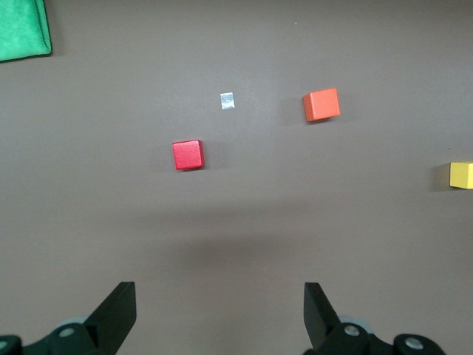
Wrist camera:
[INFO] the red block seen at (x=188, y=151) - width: 5 centimeters
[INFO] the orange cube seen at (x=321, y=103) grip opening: 6 centimeters
